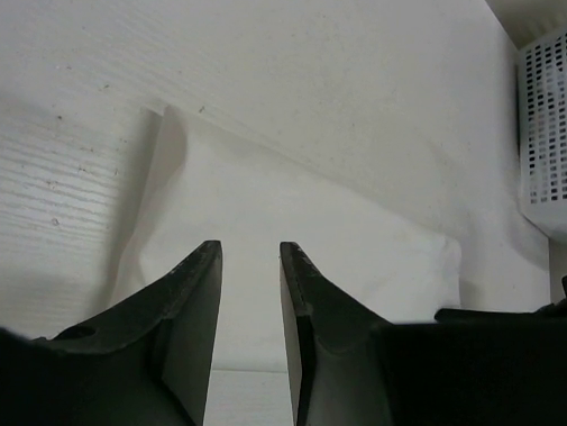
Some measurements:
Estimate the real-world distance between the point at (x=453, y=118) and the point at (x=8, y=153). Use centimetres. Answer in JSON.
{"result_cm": 45.0}
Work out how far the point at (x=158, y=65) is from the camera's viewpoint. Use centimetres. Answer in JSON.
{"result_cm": 22.3}
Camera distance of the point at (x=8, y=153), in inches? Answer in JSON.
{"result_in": 6.7}
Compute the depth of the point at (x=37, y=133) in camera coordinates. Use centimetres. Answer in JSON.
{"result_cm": 17.8}
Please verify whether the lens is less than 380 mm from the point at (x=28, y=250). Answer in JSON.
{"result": true}
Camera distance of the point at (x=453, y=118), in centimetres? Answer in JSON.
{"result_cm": 49.4}
